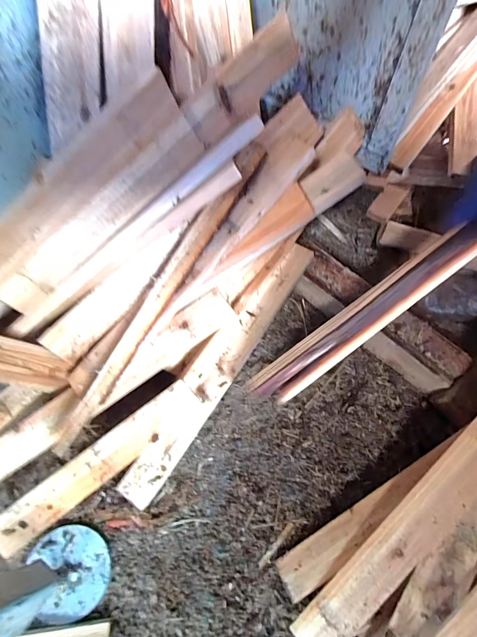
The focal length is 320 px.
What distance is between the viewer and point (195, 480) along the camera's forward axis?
1.566 feet

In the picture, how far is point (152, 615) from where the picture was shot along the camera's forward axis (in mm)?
400

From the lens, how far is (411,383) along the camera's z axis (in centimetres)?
53.5

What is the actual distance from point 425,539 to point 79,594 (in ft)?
1.461

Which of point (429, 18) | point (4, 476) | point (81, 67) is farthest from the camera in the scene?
point (4, 476)

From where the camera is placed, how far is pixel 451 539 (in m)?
0.357

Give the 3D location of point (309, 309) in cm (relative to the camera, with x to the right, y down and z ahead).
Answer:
(13.4, -1.5, 60.7)

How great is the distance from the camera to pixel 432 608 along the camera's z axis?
0.340m

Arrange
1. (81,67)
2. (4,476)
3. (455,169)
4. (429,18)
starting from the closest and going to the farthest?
(81,67), (429,18), (4,476), (455,169)

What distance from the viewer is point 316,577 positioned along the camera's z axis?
389mm

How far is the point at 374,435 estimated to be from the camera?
1.650ft

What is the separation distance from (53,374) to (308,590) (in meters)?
0.452

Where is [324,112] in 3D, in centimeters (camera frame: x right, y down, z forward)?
(15.2, -35.6, 59.3)

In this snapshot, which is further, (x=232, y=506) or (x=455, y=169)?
(x=455, y=169)

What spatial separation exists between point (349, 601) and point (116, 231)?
0.546 m

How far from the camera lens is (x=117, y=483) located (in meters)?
0.466

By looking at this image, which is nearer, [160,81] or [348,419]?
[160,81]

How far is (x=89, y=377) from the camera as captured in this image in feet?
1.496

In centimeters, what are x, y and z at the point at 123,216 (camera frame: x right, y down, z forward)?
(-14.9, -13.0, 43.9)

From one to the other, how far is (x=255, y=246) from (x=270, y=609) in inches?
19.53

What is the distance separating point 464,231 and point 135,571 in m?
0.604

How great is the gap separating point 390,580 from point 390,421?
0.224 metres
